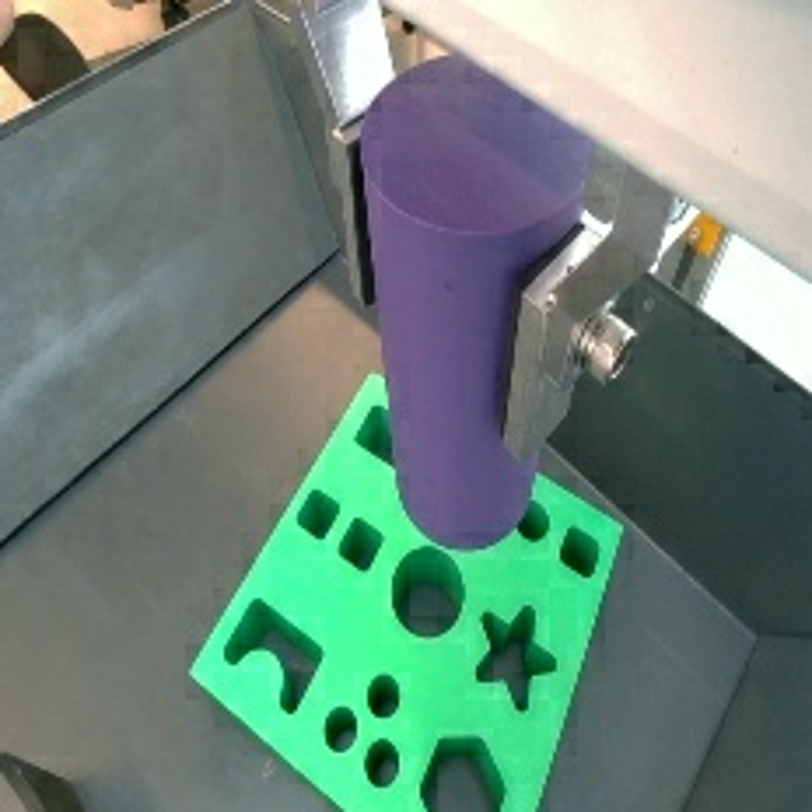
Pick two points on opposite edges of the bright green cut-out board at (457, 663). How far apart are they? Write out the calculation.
Actual size ≈ 23.0 cm
Endpoints: (264, 547), (563, 728)
Size in the image = sqrt((563 - 264)^2 + (728 - 547)^2) = 350 px
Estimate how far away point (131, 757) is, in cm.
38.7
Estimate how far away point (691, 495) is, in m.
0.427
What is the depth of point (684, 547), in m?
0.451
